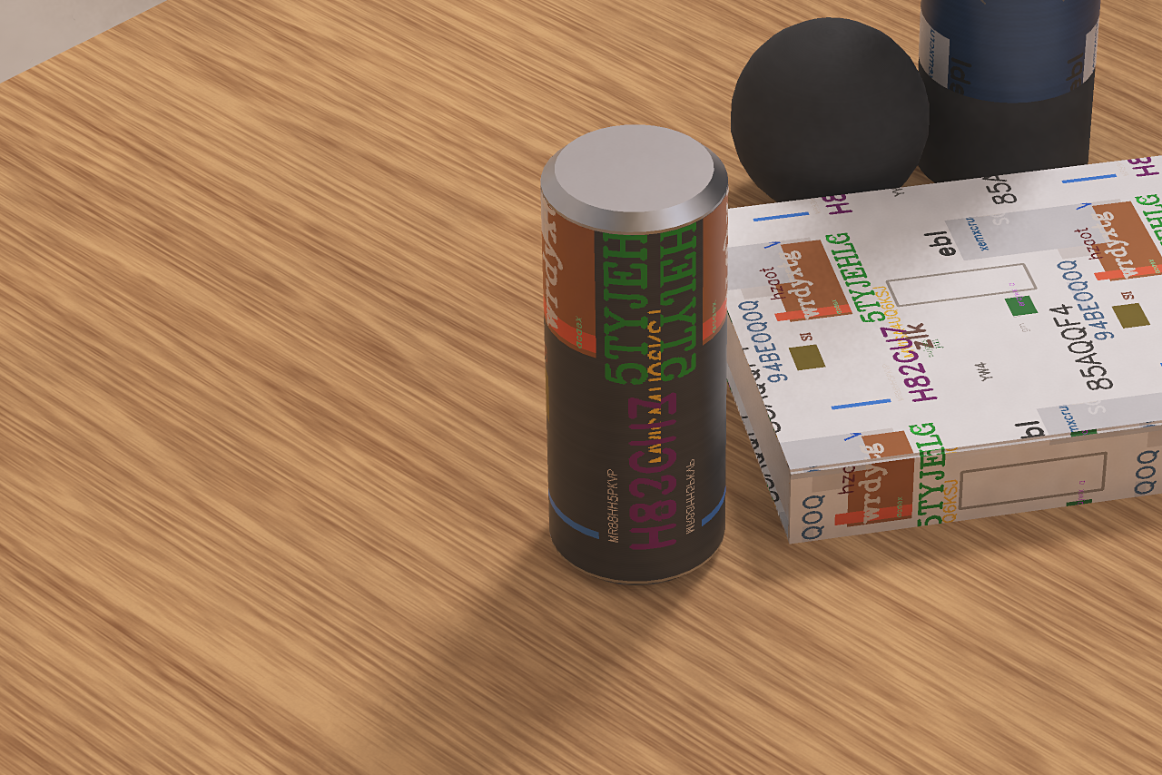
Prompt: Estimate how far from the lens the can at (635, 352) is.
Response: Around 1.088 meters.

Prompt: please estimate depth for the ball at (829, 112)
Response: 1.255 meters.

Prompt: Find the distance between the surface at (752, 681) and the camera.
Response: 1.109 meters.

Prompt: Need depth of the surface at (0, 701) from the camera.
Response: Estimated at 1.107 meters.

